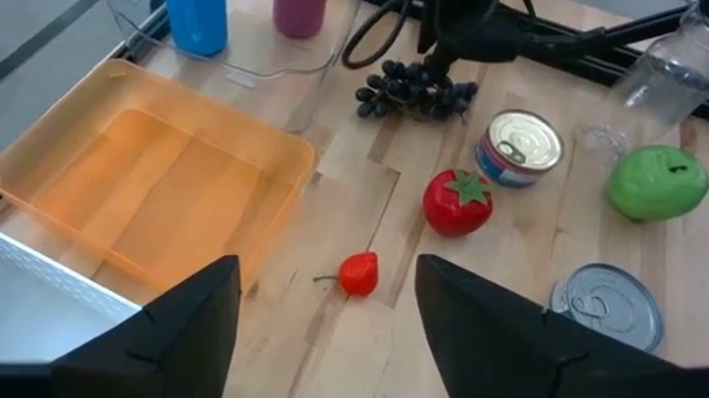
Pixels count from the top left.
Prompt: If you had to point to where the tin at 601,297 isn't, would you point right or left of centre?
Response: left

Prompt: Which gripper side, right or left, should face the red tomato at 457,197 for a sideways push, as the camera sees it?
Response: right

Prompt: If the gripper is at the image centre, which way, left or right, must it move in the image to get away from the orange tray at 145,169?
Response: right

